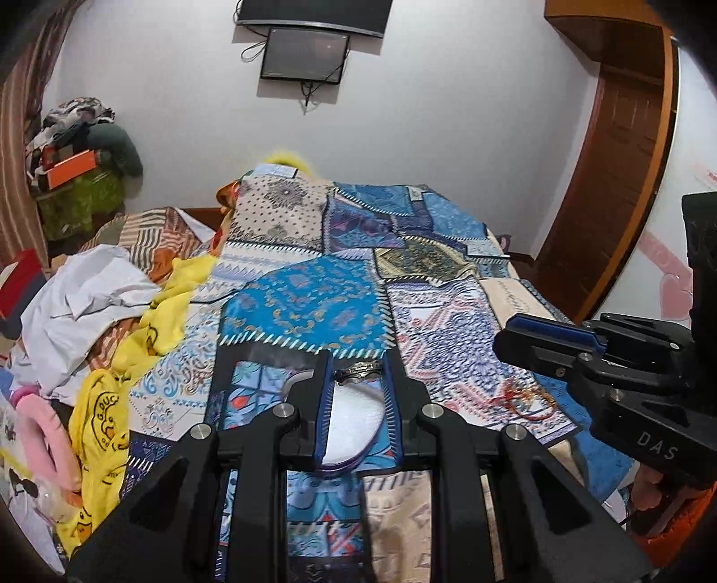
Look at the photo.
Query: If you measured from the camera, how much farther would the surface at (x=504, y=422) be than the surface at (x=467, y=504) (cm)? Digits only.
Result: 18.2
Query: What is the Euclidean distance between the surface at (x=313, y=161) and the surface at (x=233, y=174) (cm)? Digits only.
Result: 45.5
Query: Depth-wise, which is further back, the surface at (x=412, y=213) or the surface at (x=233, y=174)?
Result: surface at (x=233, y=174)
Query: How far does the surface at (x=187, y=127) lie from the point of view of this shot (cm)? Digits only.
Result: 106.6
Query: The surface at (x=393, y=103) — depth (cm)? Digits only.
Result: 123.5
Query: Along the viewing direction, how far away is the surface at (x=313, y=161) (cm)? Digits only.
Result: 137.7
Query: What's the length of the vector from the surface at (x=412, y=213) to the surface at (x=187, y=127) (cm)? Digits only.
Result: 126.7
Query: So how far is the surface at (x=504, y=422) from the surface at (x=393, y=103) (cm)? Digits only.
Result: 152.0
